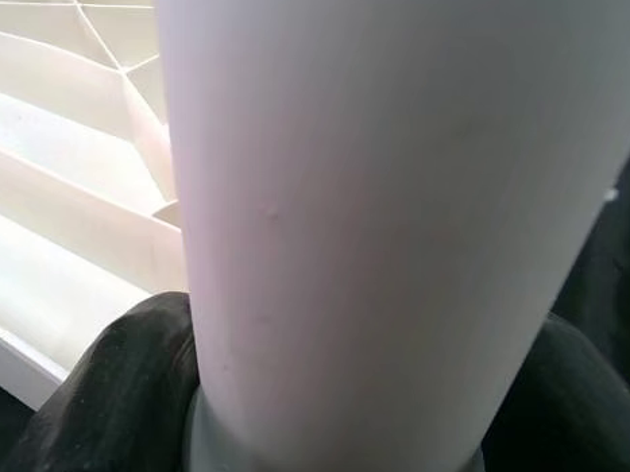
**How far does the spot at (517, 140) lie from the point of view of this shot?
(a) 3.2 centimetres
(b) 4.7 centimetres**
b

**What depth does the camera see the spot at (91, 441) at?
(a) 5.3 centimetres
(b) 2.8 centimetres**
a

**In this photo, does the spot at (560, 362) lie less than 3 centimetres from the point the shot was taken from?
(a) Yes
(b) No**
b

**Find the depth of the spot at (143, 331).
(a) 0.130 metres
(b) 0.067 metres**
b

